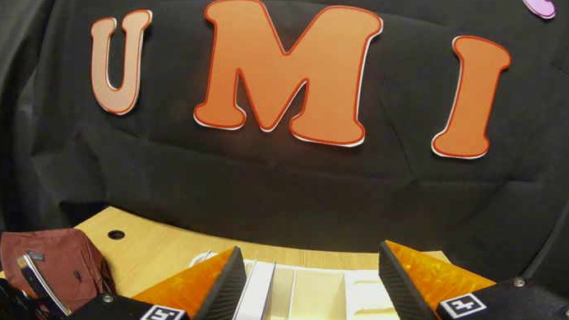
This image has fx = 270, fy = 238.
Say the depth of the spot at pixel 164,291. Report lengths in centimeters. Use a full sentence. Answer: The spot at pixel 164,291 lies at roughly 9.7cm from the camera.
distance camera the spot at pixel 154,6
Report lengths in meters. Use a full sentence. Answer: Seen from the camera, the spot at pixel 154,6 lies at a depth of 0.463m.
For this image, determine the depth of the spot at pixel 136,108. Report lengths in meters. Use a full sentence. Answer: From the lens, the spot at pixel 136,108 is about 0.572m away.
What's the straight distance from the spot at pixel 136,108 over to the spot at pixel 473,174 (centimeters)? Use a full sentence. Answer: The straight-line distance between the spot at pixel 136,108 and the spot at pixel 473,174 is 82.3cm.
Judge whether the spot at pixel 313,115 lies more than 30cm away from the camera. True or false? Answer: true
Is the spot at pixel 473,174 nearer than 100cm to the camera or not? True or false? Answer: true
